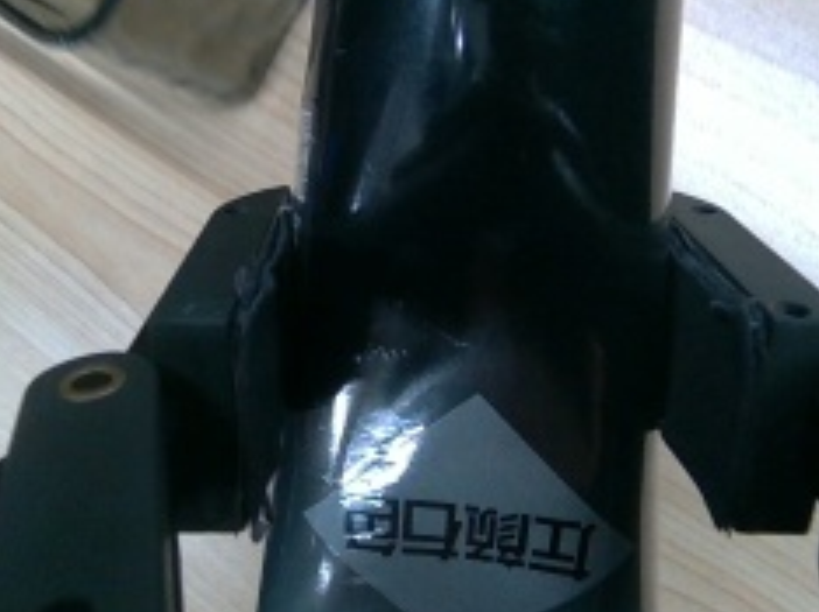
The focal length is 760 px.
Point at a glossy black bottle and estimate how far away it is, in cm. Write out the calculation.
Location: (477, 281)
Endpoints: (298, 189), (661, 218)
Span in pixels = √((661 − 298)² + (218 − 189)²) = 364 px
Actual span ≈ 4.0 cm
Distance from the camera = focal length × actual span / span in pixels = 760 × 4.0 / 364 = 8.4 cm
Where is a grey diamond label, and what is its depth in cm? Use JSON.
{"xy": [474, 540], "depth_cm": 7.8}
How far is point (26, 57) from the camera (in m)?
0.229
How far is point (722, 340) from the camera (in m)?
0.075
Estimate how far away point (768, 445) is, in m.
0.072
